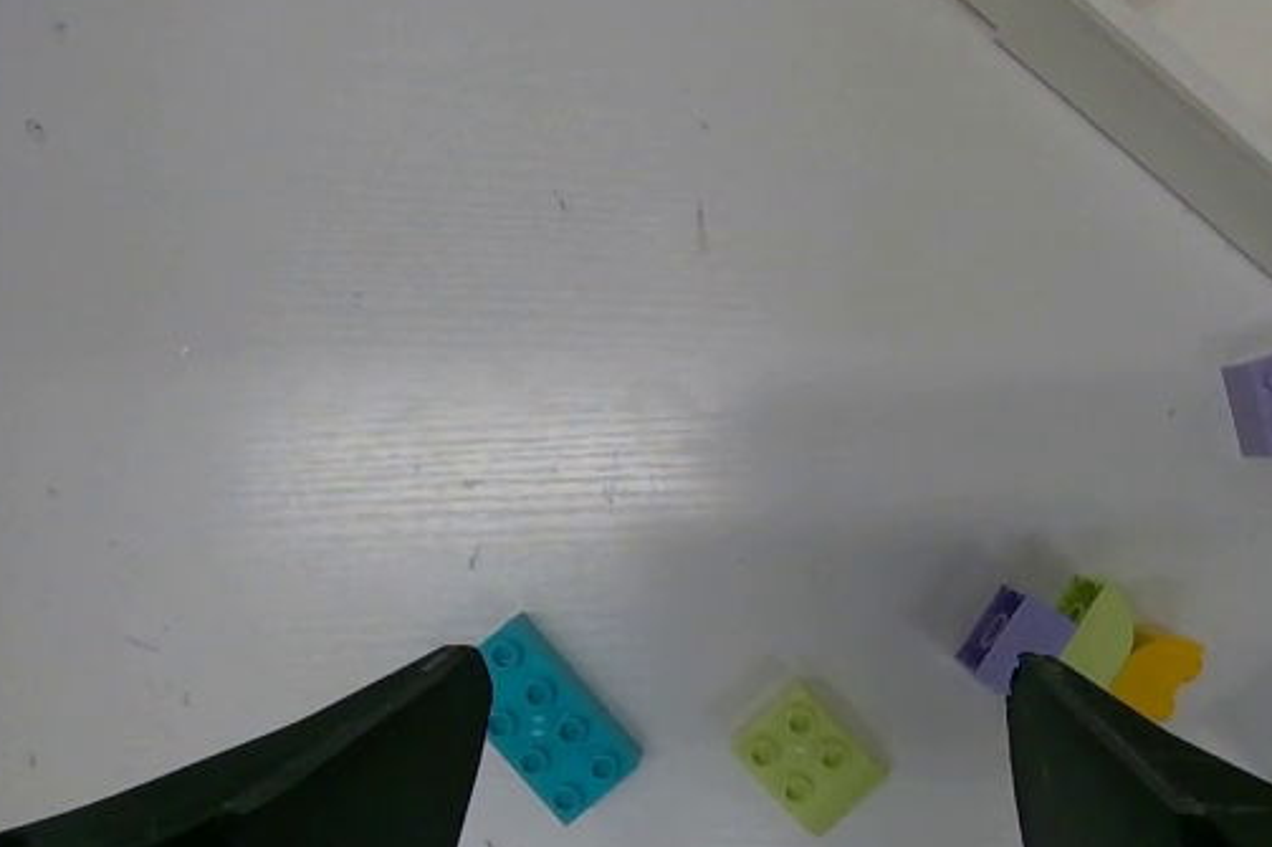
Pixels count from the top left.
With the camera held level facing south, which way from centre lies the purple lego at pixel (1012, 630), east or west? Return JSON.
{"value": "west"}
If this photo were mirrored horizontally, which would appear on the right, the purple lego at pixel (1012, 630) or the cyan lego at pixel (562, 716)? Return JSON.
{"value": "the cyan lego"}
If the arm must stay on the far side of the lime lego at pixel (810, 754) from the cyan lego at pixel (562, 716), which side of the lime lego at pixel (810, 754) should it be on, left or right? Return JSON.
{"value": "right"}
